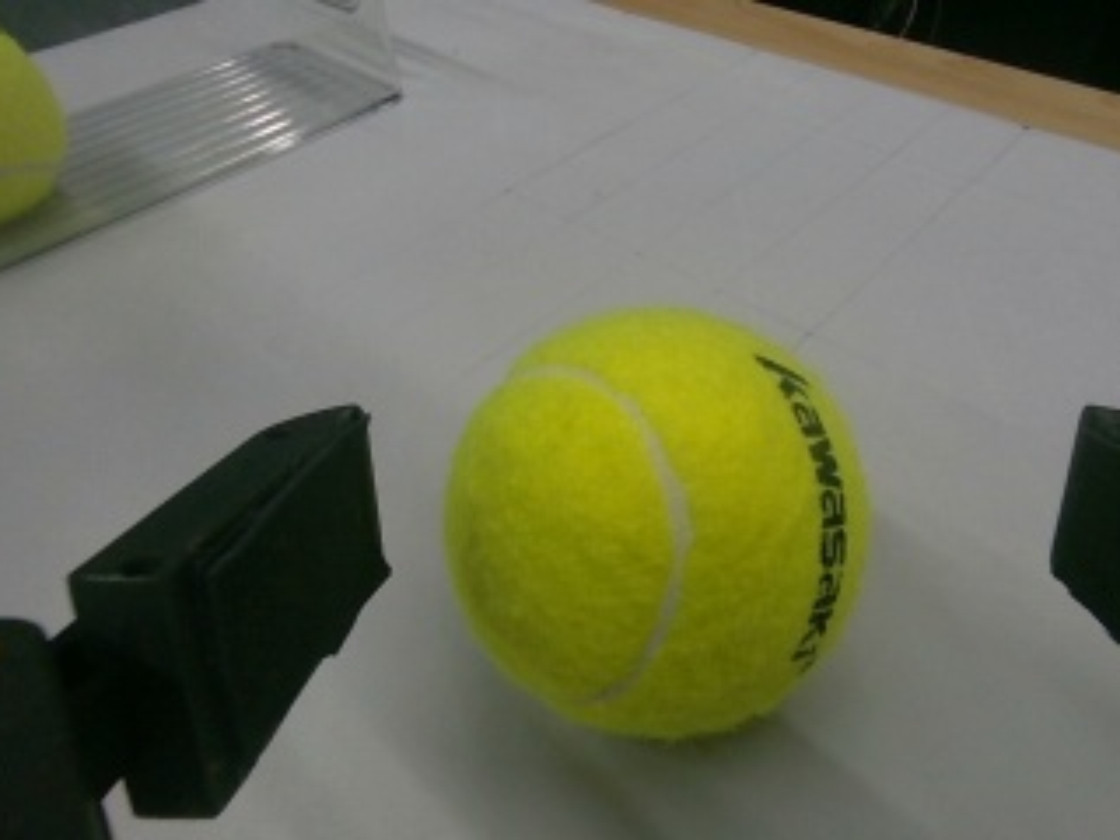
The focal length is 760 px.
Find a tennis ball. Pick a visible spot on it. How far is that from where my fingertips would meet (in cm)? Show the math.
Where the fingertips would meet: at (713, 463), depth ≈ 11.2 cm
Tennis ball: at (656, 516), depth ≈ 9.2 cm
Ahead = object depth − fingertip depth = 9.2 − 11.2 = -2.0 cm
Right of the fingertips ≈ -0.8 cm
Down from the fingertips ≈ 0.5 cm
Total distance = √(ahead² + right² + down²) = √((-2.0)² + (-0.8)² + 0.5²) = 2.2 cm
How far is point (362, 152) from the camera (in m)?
0.28
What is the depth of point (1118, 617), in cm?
8.7
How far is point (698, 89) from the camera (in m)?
0.31
